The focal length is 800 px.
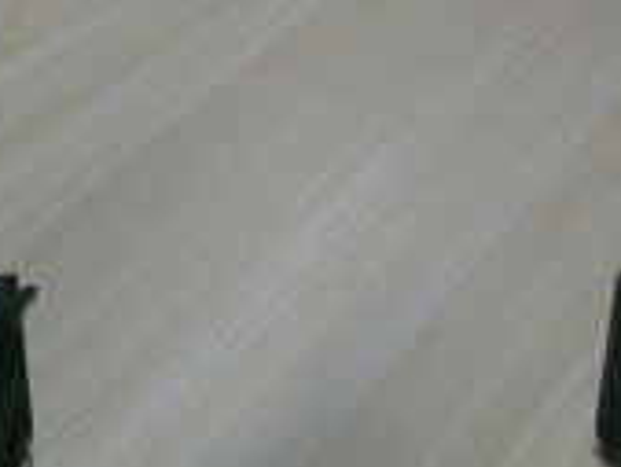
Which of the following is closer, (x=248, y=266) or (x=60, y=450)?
(x=60, y=450)

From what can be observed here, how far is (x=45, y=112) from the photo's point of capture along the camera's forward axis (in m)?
0.201

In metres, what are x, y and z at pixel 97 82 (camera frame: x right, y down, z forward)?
(-0.056, -0.040, 0.207)

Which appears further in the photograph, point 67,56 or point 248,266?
point 67,56

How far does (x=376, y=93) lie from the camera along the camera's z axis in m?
0.213

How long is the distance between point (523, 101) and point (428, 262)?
0.192 feet

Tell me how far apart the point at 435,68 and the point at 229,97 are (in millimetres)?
56

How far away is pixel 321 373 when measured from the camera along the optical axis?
16.9 cm

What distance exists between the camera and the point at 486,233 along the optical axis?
0.192 m

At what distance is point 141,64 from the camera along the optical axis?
0.212 meters

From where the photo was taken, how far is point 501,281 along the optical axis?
0.185m

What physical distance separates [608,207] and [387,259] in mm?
57

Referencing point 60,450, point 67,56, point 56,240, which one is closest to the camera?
point 60,450

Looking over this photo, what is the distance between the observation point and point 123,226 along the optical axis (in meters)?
0.184

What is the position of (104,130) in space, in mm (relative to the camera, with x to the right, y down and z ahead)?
(-52, -26, 199)

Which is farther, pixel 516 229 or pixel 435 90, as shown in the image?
pixel 435 90

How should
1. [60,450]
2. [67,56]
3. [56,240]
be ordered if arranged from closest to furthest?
[60,450], [56,240], [67,56]

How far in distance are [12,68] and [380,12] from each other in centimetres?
10.3

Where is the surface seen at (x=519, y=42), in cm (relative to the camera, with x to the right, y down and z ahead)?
(5.7, -5.3, 22.7)

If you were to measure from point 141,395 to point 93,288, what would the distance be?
2.8cm

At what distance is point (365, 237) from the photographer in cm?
18.8

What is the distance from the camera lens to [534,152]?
0.206m

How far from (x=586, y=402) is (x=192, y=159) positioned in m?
0.105
